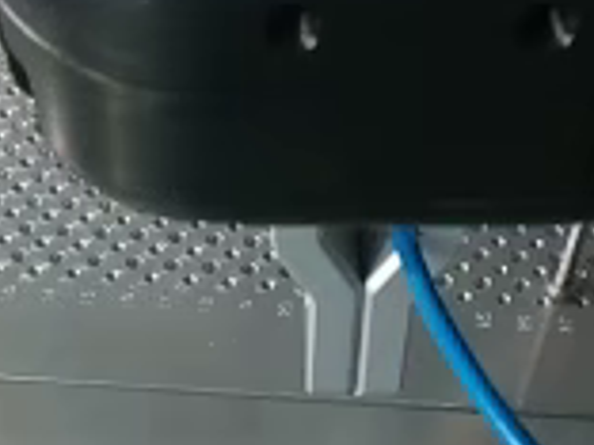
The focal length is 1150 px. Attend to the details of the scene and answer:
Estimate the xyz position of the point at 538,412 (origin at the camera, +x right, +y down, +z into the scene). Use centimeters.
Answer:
(11.3, 8.9, 53.8)

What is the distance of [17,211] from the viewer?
619 millimetres

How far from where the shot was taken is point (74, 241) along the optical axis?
60.4cm

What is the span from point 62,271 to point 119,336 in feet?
0.175

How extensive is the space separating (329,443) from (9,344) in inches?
6.42

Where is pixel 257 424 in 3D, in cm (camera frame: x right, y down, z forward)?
(-1.8, 9.3, 52.7)

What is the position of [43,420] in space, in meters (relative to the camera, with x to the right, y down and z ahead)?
(-0.116, 0.091, 0.524)

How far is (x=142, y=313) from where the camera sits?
0.570m

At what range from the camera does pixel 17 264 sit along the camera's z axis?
23.25 inches

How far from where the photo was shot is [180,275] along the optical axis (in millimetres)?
590

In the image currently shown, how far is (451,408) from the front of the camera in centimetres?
53.8

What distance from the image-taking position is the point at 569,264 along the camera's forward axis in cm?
57.7

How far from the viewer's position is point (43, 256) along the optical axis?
596mm

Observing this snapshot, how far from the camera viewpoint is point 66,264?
59.2 cm
